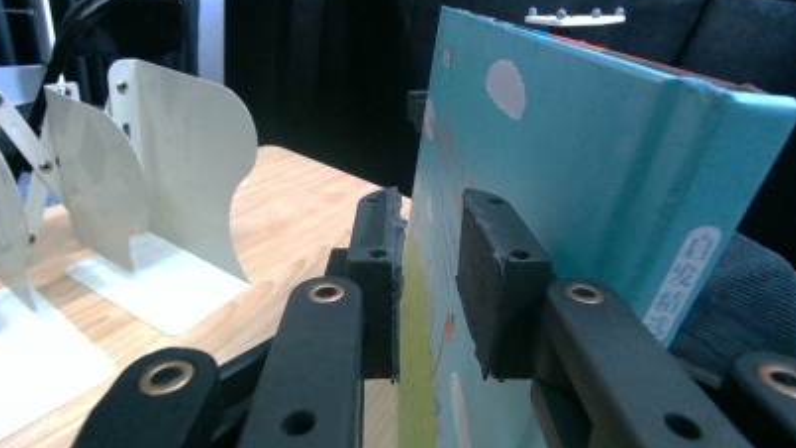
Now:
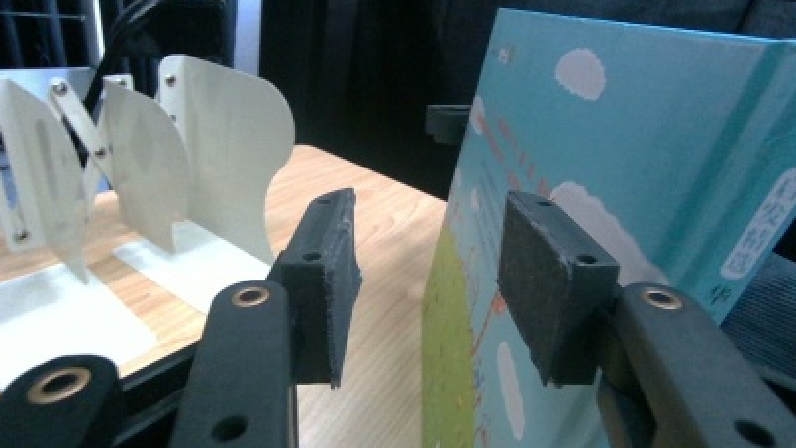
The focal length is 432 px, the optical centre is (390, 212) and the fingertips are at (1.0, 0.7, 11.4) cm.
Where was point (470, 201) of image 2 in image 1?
[426, 210]
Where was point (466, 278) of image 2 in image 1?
[425, 294]
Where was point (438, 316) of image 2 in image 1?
[407, 329]
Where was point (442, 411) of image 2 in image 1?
[412, 432]
